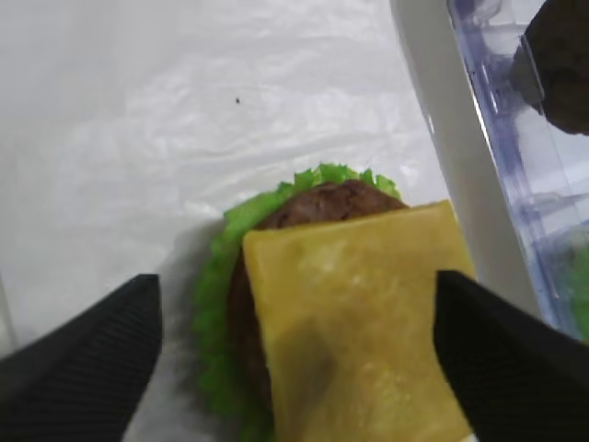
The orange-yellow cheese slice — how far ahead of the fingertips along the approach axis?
1in
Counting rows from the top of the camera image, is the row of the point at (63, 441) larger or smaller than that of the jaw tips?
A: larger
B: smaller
A
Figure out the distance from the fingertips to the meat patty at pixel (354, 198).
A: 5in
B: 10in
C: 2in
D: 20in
C
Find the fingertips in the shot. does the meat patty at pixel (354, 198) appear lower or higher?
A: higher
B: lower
A
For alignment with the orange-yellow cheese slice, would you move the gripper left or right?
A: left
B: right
B
